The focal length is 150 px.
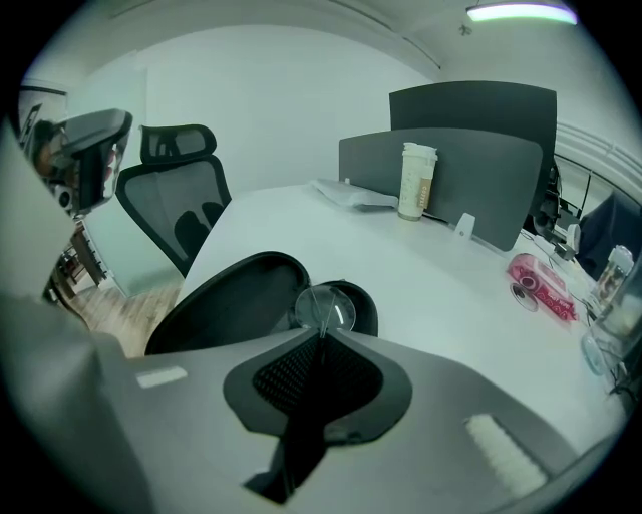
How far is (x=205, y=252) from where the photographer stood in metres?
0.251

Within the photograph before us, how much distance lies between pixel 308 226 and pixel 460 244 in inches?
13.64

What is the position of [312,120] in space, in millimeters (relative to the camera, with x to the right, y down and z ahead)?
(-99, -1261, 1157)

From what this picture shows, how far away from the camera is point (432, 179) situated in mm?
335

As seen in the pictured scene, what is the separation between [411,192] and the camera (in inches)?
12.99

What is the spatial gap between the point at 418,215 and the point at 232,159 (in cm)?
151.9

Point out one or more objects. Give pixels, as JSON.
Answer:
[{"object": "open glasses case", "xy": [233, 300]}]

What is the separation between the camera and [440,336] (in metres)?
0.115

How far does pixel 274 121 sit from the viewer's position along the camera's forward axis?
1071 millimetres

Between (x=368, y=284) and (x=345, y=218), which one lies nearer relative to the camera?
(x=368, y=284)

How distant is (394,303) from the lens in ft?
0.513

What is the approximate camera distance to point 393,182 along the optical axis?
0.467m

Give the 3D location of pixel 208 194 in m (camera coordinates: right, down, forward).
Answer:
(-0.526, -0.273, 0.568)

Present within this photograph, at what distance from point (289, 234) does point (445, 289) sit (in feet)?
0.934

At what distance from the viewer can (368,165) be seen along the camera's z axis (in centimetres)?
55.3

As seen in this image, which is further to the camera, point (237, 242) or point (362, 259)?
point (237, 242)

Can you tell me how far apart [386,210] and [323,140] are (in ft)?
4.295

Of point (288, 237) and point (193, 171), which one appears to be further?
point (193, 171)
